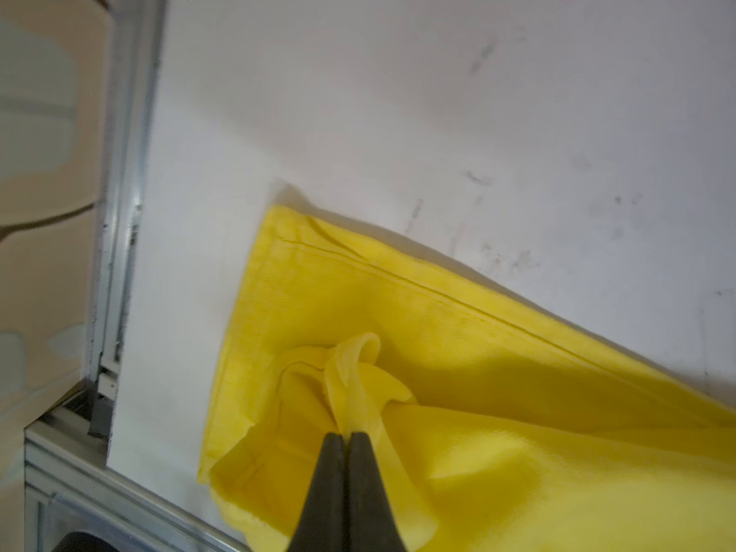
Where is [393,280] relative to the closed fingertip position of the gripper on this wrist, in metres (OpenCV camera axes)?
(0.020, -0.048, 0.069)

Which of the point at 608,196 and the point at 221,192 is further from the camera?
the point at 221,192

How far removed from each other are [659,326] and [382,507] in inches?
6.41

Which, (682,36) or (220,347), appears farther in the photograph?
(220,347)

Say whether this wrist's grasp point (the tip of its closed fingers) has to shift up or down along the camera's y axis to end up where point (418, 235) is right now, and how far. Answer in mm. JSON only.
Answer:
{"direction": "up", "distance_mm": 70}

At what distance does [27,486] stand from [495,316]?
0.44 m

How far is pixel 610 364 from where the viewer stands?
0.16m

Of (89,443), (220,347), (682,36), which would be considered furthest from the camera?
(89,443)

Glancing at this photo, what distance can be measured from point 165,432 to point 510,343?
0.25 meters

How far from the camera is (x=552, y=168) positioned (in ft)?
0.46

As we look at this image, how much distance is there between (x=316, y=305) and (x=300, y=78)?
0.349 feet

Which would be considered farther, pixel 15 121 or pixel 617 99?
pixel 15 121

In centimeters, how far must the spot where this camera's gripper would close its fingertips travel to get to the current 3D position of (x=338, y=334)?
8.4

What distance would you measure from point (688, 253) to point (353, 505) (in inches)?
6.75

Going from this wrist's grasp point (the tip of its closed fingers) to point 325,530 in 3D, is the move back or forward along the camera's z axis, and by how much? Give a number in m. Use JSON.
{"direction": "back", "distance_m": 0.034}

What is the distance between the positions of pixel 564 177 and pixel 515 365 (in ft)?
0.29

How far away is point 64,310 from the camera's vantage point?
0.24 metres

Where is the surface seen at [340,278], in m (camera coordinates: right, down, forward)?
(-0.016, 0.002, 0.166)

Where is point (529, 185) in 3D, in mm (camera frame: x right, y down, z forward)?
(72, -38, 144)

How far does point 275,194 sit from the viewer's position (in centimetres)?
16.0

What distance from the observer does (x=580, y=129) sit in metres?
0.14

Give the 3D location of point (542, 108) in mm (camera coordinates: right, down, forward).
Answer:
(73, -66, 135)

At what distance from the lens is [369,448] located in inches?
3.32

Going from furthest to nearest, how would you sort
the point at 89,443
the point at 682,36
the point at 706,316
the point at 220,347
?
the point at 89,443
the point at 220,347
the point at 706,316
the point at 682,36

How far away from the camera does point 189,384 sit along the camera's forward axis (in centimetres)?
21.0

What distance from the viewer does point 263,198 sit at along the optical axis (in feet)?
0.53

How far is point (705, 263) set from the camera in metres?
0.14
